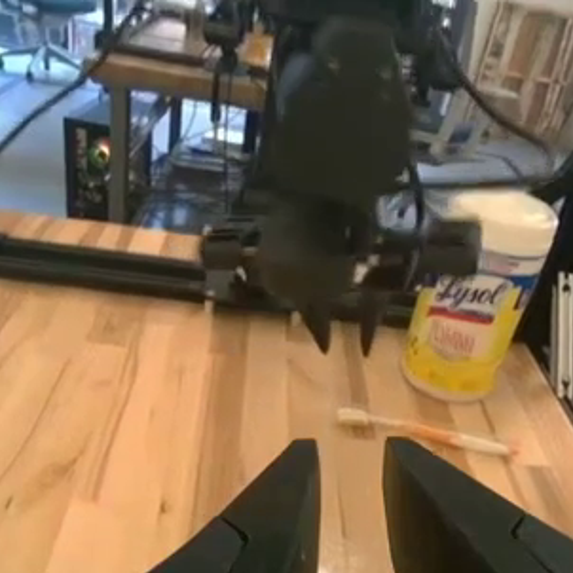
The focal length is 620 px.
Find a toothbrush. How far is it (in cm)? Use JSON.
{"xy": [353, 416], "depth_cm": 61.6}
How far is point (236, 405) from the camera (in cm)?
61.4
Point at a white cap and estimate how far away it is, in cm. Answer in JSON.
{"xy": [517, 219], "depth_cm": 57.2}
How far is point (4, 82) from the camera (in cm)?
447.4
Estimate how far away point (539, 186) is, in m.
0.692
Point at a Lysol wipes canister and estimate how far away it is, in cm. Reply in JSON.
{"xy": [471, 310], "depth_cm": 60.8}
